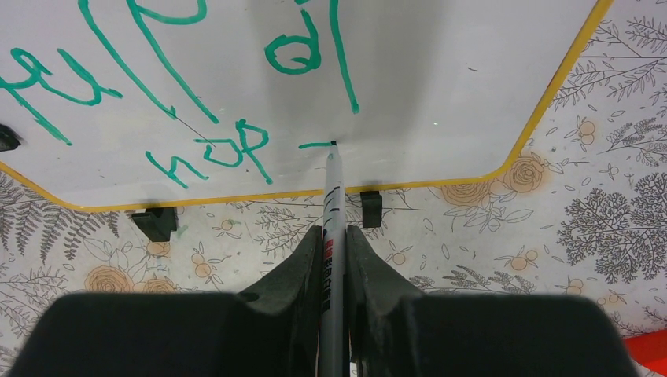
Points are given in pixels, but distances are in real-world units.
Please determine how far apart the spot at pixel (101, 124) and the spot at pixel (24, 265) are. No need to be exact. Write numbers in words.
nineteen centimetres
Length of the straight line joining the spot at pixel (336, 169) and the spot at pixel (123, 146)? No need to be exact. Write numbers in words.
twelve centimetres
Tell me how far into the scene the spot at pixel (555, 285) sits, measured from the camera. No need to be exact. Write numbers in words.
twenty-five centimetres
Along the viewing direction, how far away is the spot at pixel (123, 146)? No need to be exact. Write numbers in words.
eighteen centimetres
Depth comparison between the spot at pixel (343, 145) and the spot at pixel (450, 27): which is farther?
the spot at pixel (343, 145)
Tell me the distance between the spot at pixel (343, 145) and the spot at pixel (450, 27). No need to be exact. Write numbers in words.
eight centimetres
